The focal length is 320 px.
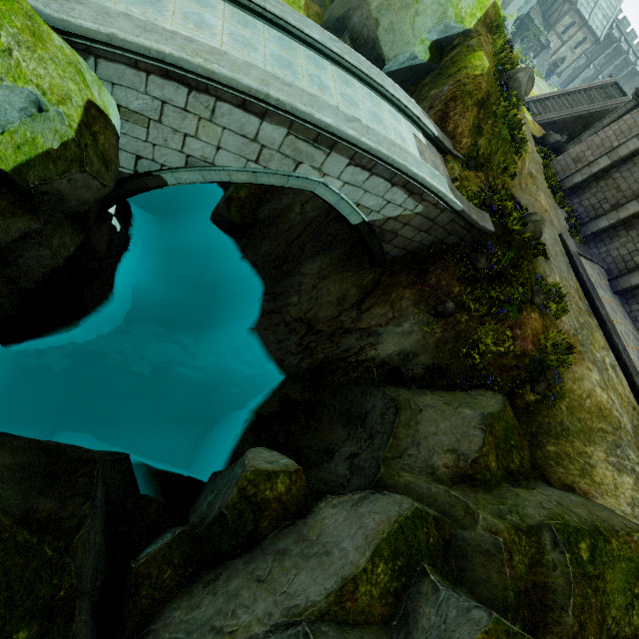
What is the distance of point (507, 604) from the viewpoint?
5.45 metres

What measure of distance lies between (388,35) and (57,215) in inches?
458

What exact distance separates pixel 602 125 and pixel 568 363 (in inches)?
967

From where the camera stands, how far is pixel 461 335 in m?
10.4

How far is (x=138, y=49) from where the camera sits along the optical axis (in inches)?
201

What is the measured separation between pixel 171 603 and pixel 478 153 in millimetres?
14955

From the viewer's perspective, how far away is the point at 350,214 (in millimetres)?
9133

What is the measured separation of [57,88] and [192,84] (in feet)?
6.78

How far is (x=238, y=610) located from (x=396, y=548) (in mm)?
2788

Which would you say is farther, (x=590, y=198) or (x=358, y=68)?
(x=590, y=198)

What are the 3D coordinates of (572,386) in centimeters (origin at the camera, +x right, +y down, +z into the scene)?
(788, 210, 995)

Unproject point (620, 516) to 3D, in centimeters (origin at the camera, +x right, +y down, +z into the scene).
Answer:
(671, 440, 712)

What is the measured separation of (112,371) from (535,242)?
15718mm

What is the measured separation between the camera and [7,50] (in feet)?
13.9

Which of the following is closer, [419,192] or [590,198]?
[419,192]

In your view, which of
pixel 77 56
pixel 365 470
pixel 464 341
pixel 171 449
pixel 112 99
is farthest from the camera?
pixel 171 449

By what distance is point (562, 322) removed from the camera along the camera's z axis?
10.8 metres

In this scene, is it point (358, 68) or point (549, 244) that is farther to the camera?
point (549, 244)

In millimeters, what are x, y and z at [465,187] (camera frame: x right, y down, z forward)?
(4768, -4312, 10414)

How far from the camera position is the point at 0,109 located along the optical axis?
4.55 metres

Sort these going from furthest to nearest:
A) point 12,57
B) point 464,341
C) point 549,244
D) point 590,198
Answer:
point 590,198 > point 549,244 > point 464,341 > point 12,57

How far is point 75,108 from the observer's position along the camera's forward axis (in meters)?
4.96

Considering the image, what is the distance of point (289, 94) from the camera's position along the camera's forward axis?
6.14 meters
